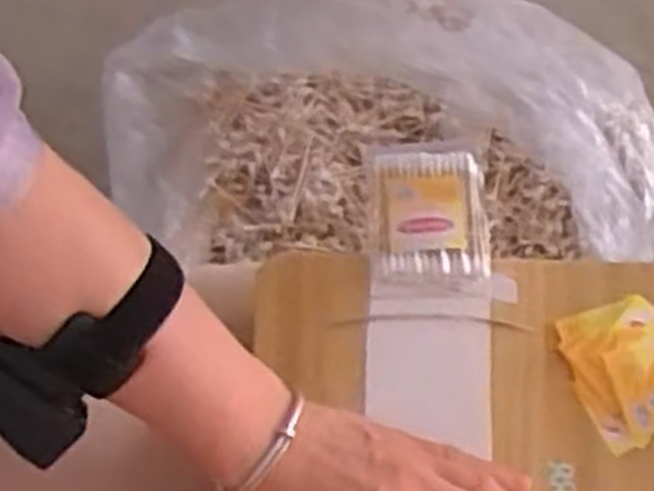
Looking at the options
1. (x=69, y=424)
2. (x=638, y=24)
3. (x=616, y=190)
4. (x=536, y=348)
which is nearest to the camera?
(x=69, y=424)

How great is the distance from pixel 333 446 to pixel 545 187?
20.22 inches

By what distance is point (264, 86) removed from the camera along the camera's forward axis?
991 mm

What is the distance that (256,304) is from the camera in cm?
54.1

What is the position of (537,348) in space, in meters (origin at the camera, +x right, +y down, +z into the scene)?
(0.105, 0.051, 0.513)

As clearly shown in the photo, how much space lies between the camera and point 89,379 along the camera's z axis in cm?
42.7

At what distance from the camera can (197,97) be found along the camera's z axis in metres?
1.00

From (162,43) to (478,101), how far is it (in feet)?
1.03

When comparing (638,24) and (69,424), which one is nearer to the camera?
(69,424)

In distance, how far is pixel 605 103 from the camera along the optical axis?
0.94 meters

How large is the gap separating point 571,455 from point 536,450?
1.7 cm

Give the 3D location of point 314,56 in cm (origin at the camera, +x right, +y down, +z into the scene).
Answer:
(-1.1, -17.6, 97.6)

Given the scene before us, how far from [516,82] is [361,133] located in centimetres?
15.9

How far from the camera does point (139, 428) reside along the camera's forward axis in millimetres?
531

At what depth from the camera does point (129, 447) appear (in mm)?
532

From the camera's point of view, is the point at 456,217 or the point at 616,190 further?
the point at 616,190

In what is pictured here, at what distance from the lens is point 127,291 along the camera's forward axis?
42.2 centimetres

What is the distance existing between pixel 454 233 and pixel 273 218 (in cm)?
41.4

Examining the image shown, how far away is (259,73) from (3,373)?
59.6 centimetres

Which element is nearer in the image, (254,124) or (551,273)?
(551,273)

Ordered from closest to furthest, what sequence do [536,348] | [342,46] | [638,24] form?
[536,348], [342,46], [638,24]

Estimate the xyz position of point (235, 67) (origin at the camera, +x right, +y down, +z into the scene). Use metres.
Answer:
(-0.086, -0.169, 1.001)

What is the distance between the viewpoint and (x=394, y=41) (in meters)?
0.93
